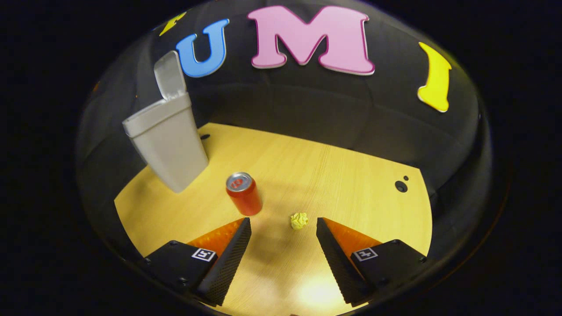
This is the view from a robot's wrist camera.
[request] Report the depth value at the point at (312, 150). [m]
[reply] Roughly 0.502 m from the viewpoint.
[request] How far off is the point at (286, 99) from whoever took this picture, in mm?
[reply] 422 mm or so.
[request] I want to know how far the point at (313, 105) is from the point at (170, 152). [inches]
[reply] Somewhere around 18.0 in.
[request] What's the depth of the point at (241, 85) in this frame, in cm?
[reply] The depth is 42.1 cm.
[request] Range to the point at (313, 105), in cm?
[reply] The camera is 40.6 cm from the point at (313, 105).
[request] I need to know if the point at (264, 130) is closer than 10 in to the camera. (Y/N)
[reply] N
